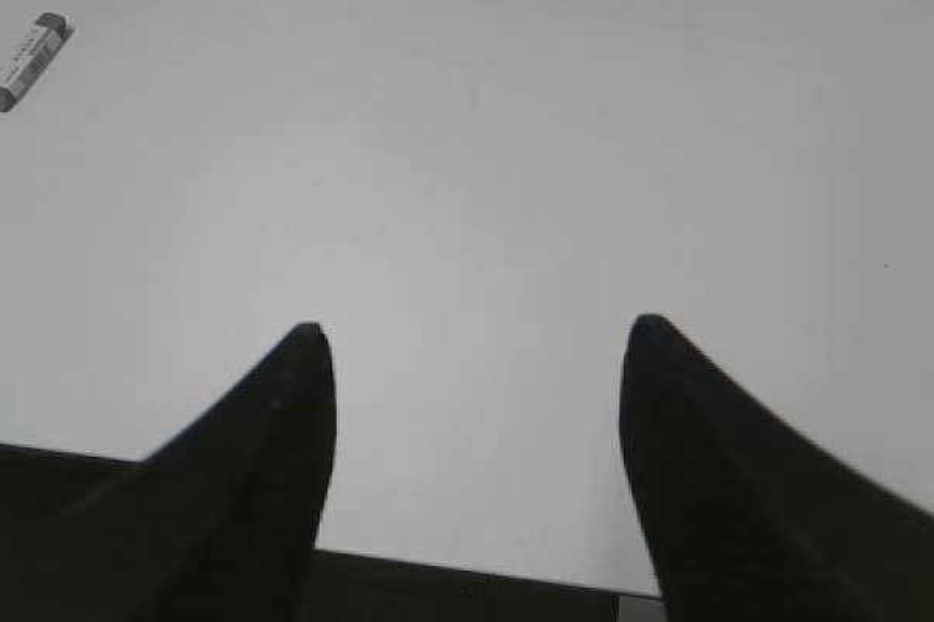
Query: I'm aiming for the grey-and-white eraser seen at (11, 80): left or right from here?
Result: Left
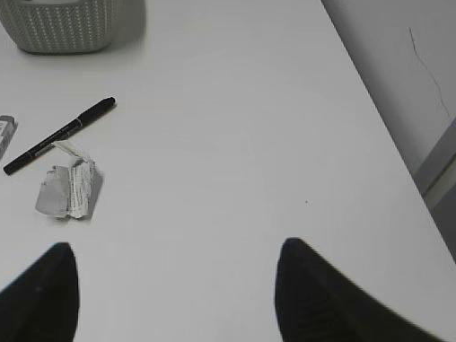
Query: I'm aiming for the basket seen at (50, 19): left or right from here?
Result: Left
